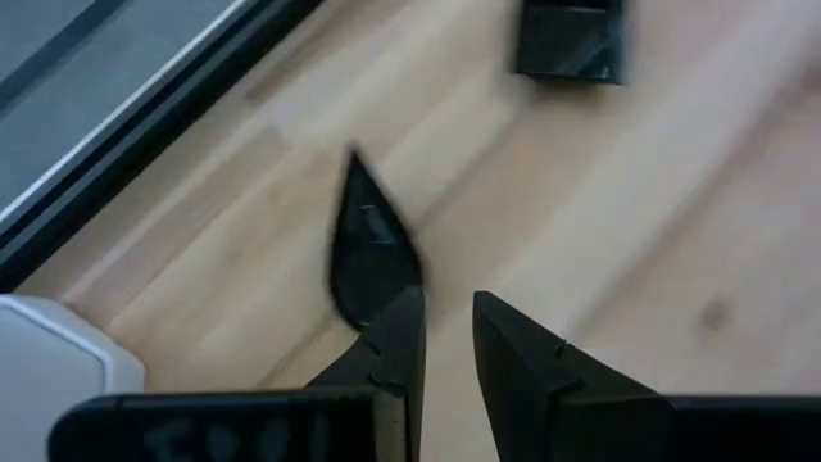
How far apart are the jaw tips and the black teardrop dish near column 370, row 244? Around 10.5cm to the black teardrop dish near column 370, row 244.
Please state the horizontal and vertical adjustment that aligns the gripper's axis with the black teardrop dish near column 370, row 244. It's 3.2cm left and 2.0cm down in the gripper's frame.
